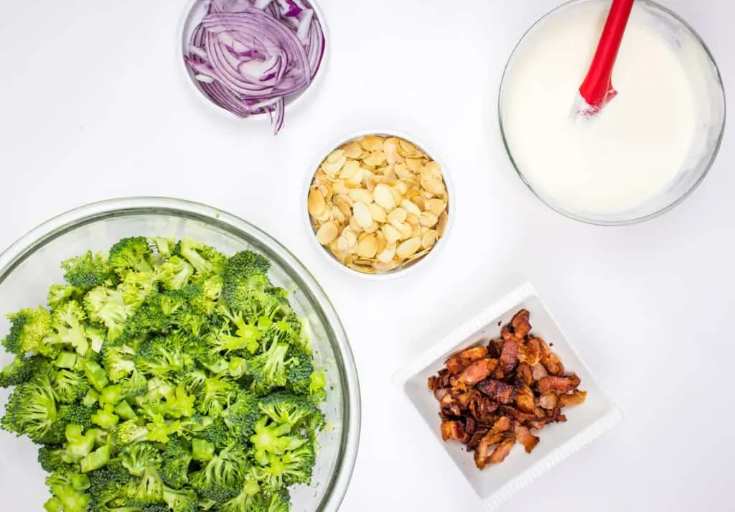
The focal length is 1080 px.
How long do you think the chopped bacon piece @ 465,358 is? approx. 2.9 cm
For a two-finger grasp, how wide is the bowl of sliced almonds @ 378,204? approx. 9.4 cm
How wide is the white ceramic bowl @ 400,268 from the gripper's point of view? approx. 9.5 cm
